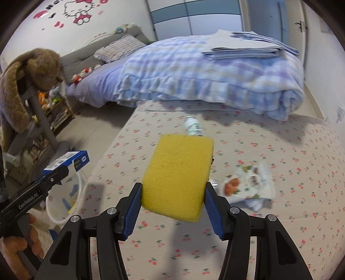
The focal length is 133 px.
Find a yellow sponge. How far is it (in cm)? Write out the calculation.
Position in the image: (178, 176)
Edge pixels: (146, 168), (207, 181)
Size in pixels = √((207 − 146)² + (181 − 168)²) = 62 px
True size ≈ 5.9 cm
Depth = focal length × true size / size in pixels = 133 × 5.9 / 62 = 12.7 cm
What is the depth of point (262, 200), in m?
0.17
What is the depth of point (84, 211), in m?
0.23
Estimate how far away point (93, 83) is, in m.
0.77
